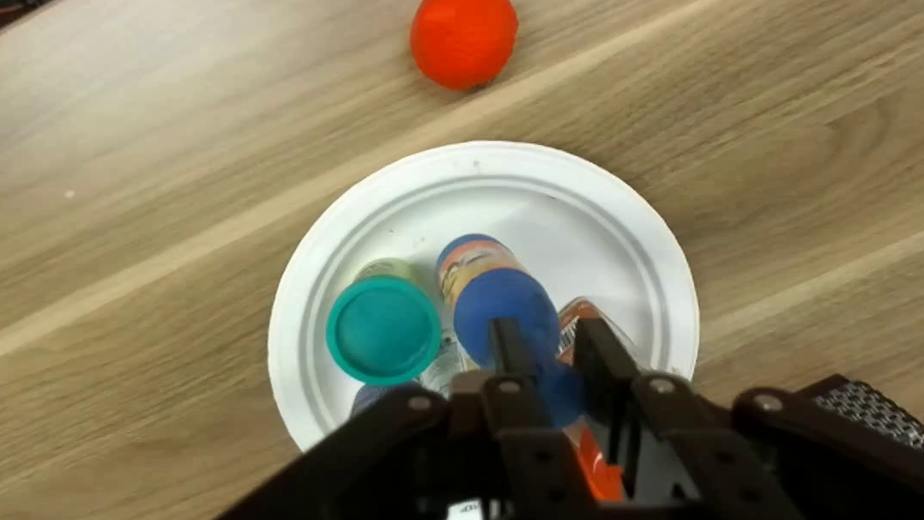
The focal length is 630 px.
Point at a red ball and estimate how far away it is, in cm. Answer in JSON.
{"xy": [464, 32], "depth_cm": 24.9}
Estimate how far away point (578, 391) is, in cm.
16.5
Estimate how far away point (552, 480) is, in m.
0.092
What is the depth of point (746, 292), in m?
0.339
